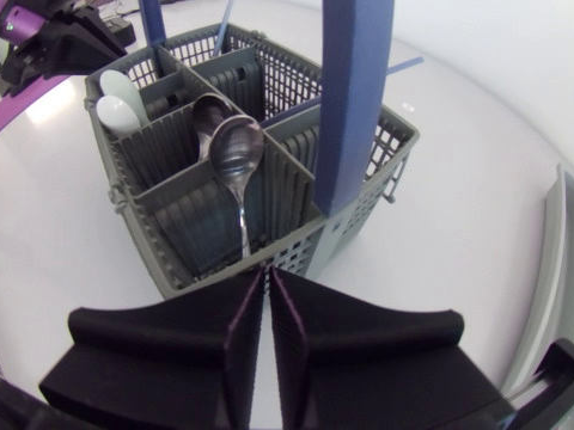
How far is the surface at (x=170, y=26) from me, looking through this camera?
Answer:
It's roughly 50.3 centimeters from the lens.
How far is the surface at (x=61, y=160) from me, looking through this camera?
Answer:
It's roughly 26.7 centimeters from the lens.
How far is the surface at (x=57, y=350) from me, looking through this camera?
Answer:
It's roughly 15.5 centimeters from the lens.
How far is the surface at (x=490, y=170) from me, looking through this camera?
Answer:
It's roughly 29.4 centimeters from the lens.
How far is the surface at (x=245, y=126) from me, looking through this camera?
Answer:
It's roughly 14.0 centimeters from the lens.
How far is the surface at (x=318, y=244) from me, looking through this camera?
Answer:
It's roughly 13.1 centimeters from the lens.
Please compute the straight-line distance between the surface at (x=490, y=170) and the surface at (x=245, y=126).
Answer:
Roughly 34.1 centimeters in a straight line.
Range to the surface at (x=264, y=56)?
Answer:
The surface at (x=264, y=56) sits about 22.7 centimeters away.
